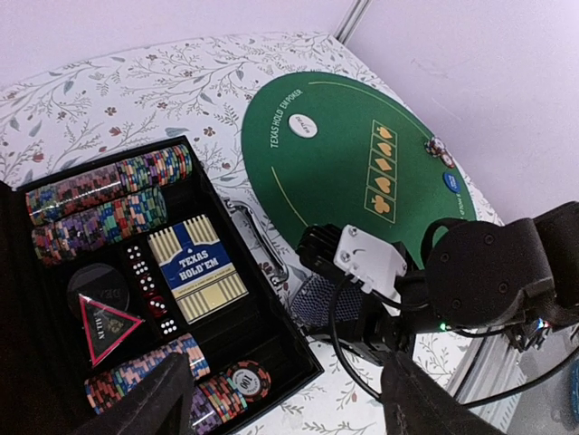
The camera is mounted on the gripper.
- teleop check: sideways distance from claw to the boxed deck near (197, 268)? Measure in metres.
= 0.084 left
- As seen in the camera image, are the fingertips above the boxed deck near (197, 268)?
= No
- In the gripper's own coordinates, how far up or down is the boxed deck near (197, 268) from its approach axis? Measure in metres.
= 0.077 down
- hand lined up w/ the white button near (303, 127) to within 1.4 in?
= Yes
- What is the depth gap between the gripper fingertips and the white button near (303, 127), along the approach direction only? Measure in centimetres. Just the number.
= 41.6
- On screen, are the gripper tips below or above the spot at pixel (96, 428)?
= Above
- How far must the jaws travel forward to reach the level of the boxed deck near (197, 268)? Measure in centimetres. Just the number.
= 16.4
